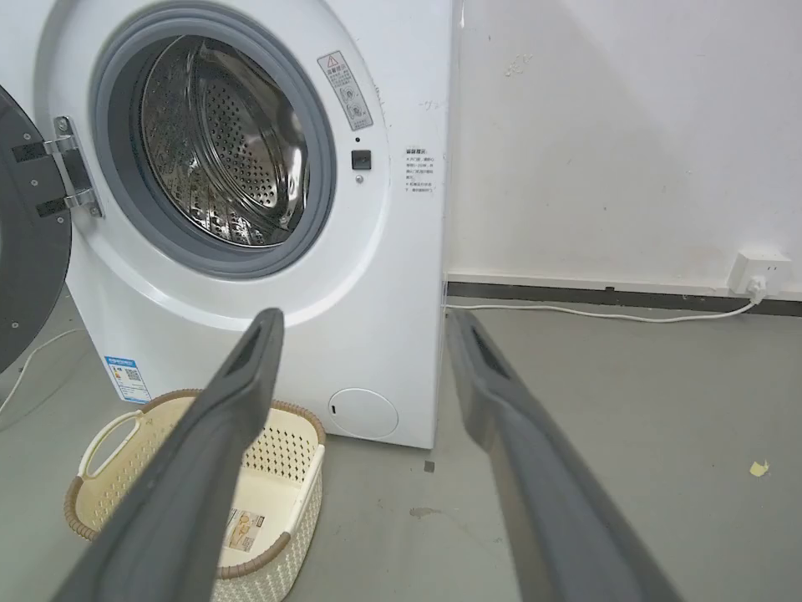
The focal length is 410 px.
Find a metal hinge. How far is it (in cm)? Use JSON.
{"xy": [60, 147], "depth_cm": 53.9}
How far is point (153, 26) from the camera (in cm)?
45.6
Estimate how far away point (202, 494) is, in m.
0.07
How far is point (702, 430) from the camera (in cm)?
67.5
